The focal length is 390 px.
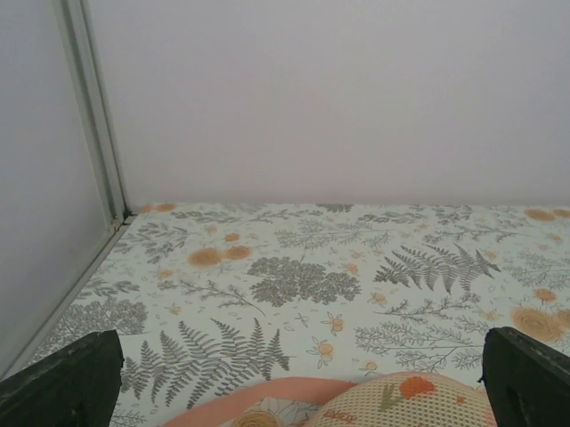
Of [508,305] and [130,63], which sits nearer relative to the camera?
[508,305]

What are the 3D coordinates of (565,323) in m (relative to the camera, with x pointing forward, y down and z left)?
(0.371, 0.109, -0.278)

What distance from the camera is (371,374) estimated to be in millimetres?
323

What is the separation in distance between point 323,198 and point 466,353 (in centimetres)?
32.8

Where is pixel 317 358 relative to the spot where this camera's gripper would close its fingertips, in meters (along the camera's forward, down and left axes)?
(0.243, 0.093, -0.025)

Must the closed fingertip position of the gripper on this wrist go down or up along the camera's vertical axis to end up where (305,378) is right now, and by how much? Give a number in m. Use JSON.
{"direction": "down", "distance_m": 0.102}

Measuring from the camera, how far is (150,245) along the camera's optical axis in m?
0.499

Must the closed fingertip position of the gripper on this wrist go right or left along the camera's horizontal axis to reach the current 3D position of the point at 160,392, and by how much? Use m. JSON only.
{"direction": "left", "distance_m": 0.103}

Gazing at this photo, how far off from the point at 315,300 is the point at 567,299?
0.888 feet

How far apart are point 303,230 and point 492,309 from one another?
0.813 feet

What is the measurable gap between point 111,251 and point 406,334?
1.188ft

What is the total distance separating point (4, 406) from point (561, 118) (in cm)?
66.7

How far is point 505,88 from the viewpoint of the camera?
0.516 metres

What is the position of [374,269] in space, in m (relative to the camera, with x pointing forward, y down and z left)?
(0.453, 0.066, -0.106)

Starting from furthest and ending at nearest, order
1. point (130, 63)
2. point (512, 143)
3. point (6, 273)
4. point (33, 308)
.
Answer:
point (512, 143) → point (130, 63) → point (33, 308) → point (6, 273)

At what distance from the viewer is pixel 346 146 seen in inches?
22.33

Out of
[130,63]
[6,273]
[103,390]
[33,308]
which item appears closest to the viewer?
[103,390]

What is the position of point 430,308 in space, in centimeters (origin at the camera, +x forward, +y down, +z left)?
(39.3, 9.8, -15.0)

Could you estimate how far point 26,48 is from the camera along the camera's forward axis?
15.97 inches

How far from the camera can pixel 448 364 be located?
33.1 centimetres

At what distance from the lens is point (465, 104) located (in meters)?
0.530

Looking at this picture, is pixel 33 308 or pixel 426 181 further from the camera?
pixel 426 181

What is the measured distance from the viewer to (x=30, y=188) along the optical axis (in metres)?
0.412

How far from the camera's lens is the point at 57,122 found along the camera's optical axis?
0.462m

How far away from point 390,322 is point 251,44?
37.8 centimetres

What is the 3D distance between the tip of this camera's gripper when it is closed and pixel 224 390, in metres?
0.245

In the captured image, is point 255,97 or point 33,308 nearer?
point 33,308
